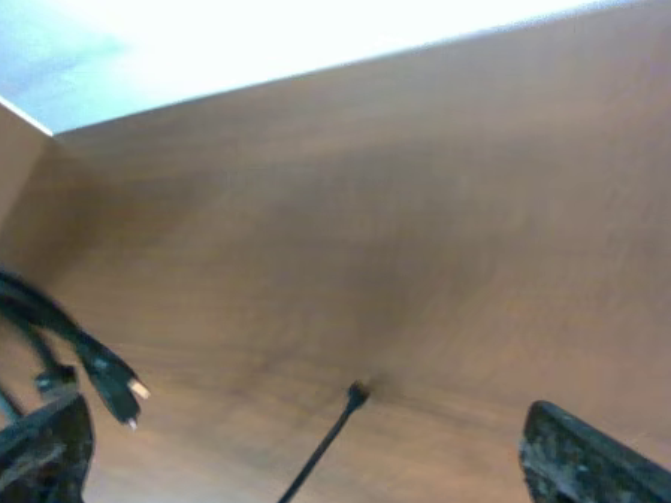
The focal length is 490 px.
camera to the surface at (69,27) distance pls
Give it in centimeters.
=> about 68.2 centimeters
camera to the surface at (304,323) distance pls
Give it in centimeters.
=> about 46.0 centimeters
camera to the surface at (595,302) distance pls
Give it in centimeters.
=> about 34.8 centimeters
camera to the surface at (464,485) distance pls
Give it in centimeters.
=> about 33.2 centimeters
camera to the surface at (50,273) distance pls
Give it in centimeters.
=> about 73.6 centimeters
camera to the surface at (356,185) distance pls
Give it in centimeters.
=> about 51.0 centimeters
